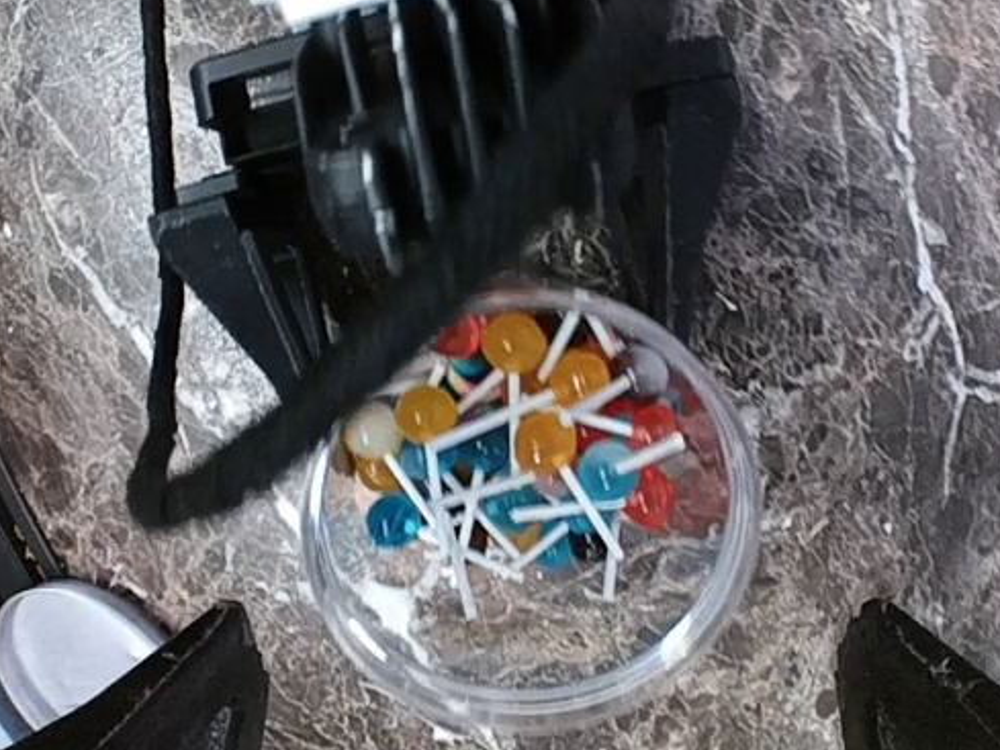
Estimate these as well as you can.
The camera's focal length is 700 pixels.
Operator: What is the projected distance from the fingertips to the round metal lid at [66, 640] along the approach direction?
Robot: Roughly 0.061m
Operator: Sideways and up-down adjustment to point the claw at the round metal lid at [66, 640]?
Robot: Left: 0.183m, down: 0.116m
